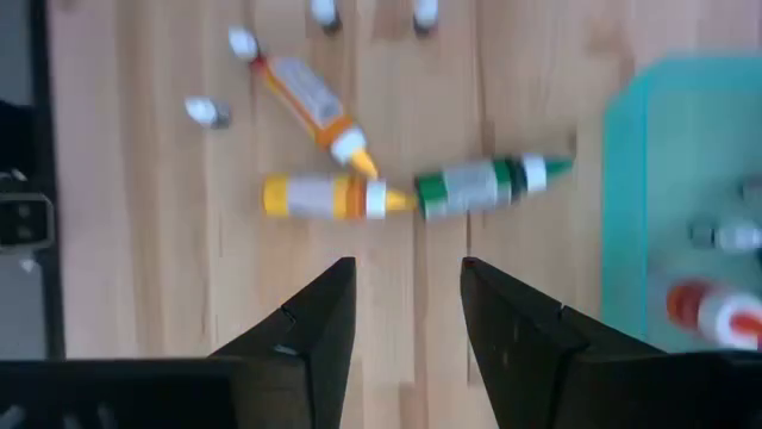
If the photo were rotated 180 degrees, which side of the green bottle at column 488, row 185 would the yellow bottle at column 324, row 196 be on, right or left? right
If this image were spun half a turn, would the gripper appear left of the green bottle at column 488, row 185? no
